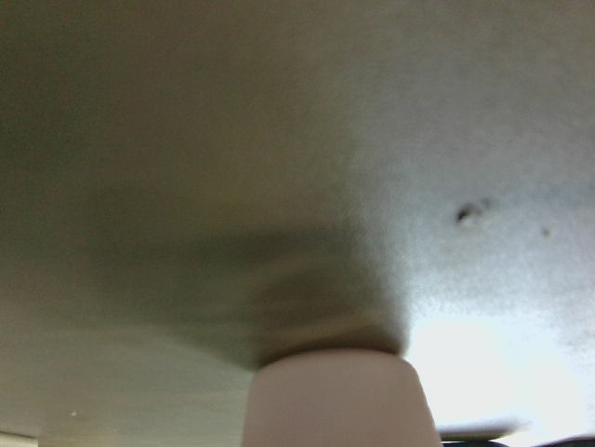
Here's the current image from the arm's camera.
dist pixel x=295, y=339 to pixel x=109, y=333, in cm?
5.0 centimetres
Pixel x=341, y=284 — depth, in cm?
9.2 centimetres
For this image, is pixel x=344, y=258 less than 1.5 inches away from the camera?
no
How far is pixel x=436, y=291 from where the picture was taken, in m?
0.097 metres
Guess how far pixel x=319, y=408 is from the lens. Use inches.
4.2 inches
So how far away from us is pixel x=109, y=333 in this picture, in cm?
11.3 centimetres
